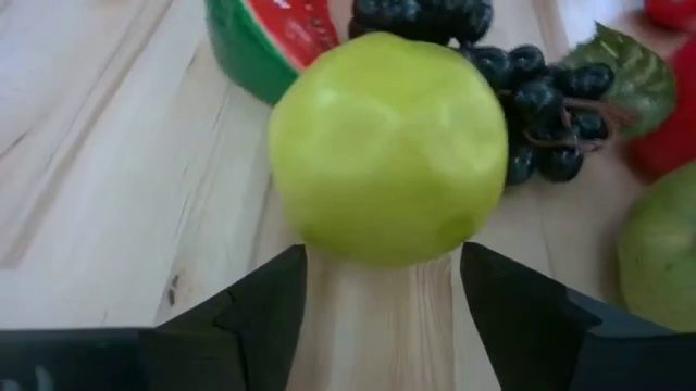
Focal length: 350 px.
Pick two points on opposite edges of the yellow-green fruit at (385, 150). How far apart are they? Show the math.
True size: about 6.5 cm
Edge pixels: (276, 182), (504, 117)
Apparent size = sqrt((504 - 276)^2 + (182 - 117)^2) = 237 px
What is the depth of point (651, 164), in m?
0.17
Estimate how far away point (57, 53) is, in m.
0.17
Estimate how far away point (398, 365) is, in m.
0.12
